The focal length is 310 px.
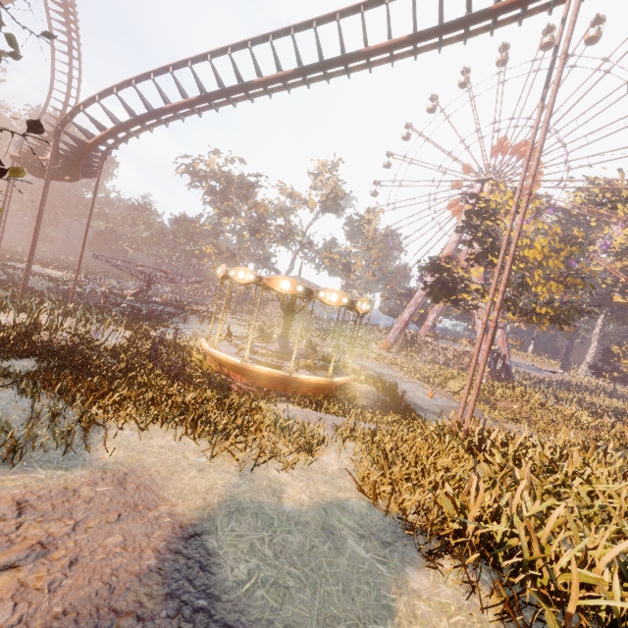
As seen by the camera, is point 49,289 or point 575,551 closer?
point 575,551

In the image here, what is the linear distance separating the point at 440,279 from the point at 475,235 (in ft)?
20.0

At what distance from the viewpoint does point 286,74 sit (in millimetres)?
12938

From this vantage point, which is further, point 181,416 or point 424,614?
point 181,416

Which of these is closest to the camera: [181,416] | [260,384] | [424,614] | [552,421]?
[424,614]

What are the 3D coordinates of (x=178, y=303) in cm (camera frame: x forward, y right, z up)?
(2941, -1273, 96)

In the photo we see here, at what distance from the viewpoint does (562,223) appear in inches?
2430

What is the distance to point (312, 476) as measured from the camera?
5.79 metres

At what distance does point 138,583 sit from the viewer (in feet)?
10.1

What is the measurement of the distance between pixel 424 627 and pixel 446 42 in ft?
56.6

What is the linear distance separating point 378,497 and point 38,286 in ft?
113

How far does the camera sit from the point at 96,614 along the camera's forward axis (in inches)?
108

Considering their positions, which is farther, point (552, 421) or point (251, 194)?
point (251, 194)

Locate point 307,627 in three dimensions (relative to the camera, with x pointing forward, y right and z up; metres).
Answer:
(3.07, -0.06, -3.06)

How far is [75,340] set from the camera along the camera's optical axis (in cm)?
1281

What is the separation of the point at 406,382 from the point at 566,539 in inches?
932

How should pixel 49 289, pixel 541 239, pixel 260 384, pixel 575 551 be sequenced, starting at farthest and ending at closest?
1. pixel 49 289
2. pixel 541 239
3. pixel 260 384
4. pixel 575 551

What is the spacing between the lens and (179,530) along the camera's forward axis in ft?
12.6

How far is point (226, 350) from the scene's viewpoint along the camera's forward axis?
14836mm

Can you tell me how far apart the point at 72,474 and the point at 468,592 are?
5.44 metres

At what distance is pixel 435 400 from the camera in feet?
77.3

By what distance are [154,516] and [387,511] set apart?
343 cm

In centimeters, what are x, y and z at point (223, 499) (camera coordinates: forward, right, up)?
(457, -132, -271)
